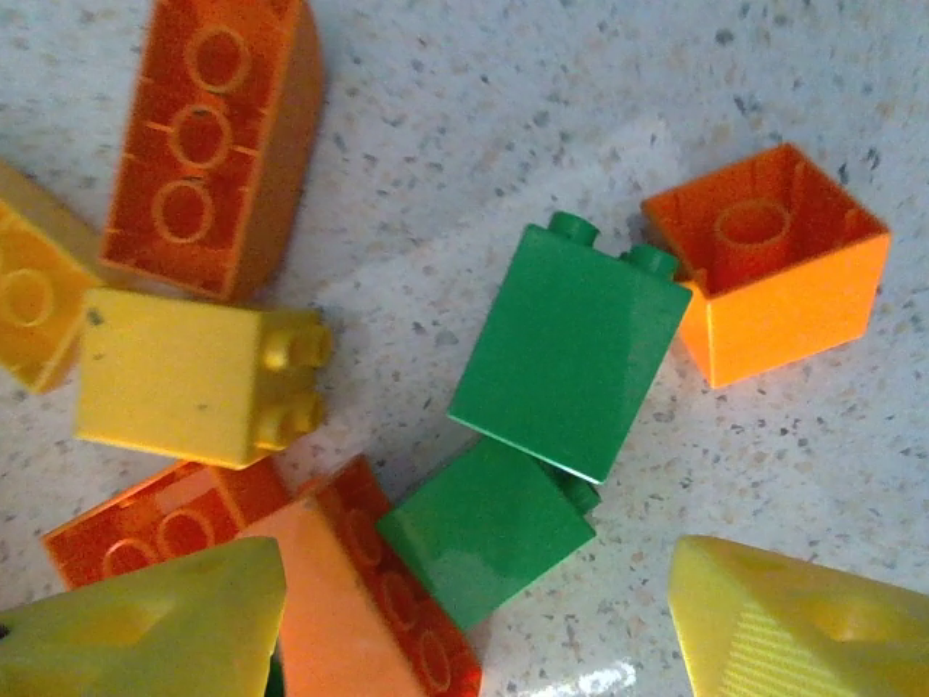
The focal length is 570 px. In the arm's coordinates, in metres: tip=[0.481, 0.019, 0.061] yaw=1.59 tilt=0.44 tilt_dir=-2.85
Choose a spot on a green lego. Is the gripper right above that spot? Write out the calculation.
Green lego: pixel (582, 320)
Where the gripper would land: (492, 508)
Offset right in the picture ~ 0.018 m
Offset up in the picture ~ 0.041 m
Picture right, in the arm's axes = (cos(yaw), sin(yaw)) = (cos(1.59), sin(1.59)) = (-0.019, 1.000)
Picture up, in the arm's axes = (-sin(yaw), cos(yaw)) = (-1.000, -0.019)
Move = offset right * picture right + offset up * picture up = 0.018 * (-0.019, 1.000) + 0.041 * (-1.000, -0.019) = (-0.041, 0.017) m
New position = tip + move = (0.481, 0.019) + (-0.041, 0.017) = (0.440, 0.036) m
Length of the move = sqrt((-0.041)**2 + 0.017**2) = 0.044 m
Lined up (within 0.02 m)? 0.044 >= 0.02, so no
